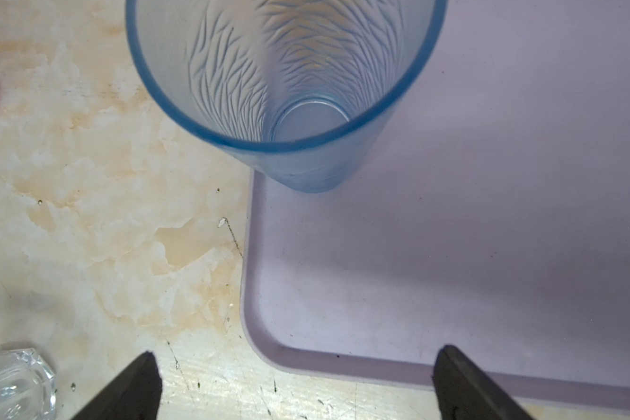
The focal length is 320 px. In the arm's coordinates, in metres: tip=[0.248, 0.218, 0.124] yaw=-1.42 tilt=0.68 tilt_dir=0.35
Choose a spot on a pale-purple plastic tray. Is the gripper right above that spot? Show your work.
Pale-purple plastic tray: at (542, 228)
Going straight down, the gripper lands at: (321, 304)
Error right in the picture ≈ 0.135 m
Error up in the picture ≈ 0.043 m
Picture right, in the arm's axes = (cos(yaw), sin(yaw)) = (cos(-1.42), sin(-1.42)) = (0.150, -0.989)
Picture up, in the arm's axes = (-sin(yaw), cos(yaw)) = (0.989, 0.150)
Move = error right × picture right + error up × picture up = 0.135 × (0.150, -0.989) + 0.043 × (0.989, 0.150) = (0.063, -0.127) m
New position = tip + move = (0.248, 0.218) + (0.063, -0.127) = (0.311, 0.091) m
Distance to move = √(0.063² + (-0.127)²) = 0.142 m
Lined up (within 0.02 m)? 0.142 ≥ 0.02, so no
